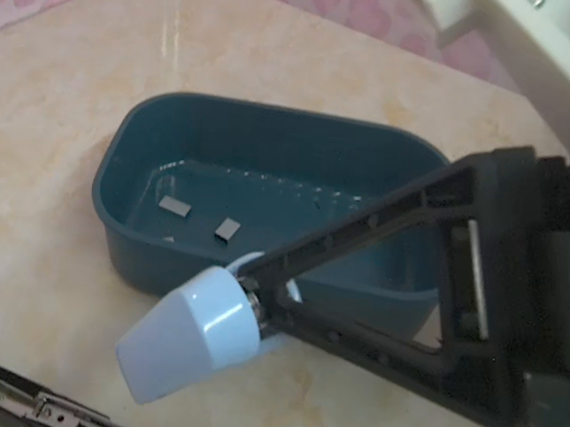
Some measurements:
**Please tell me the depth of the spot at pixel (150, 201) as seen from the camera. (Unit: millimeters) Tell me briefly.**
473 millimeters.

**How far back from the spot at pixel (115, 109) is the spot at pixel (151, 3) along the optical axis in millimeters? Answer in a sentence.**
Depth difference is 168 millimeters.

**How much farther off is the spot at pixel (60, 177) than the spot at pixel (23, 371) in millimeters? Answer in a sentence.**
My estimate is 125 millimeters.

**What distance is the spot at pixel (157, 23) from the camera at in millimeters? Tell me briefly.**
Around 695 millimeters.

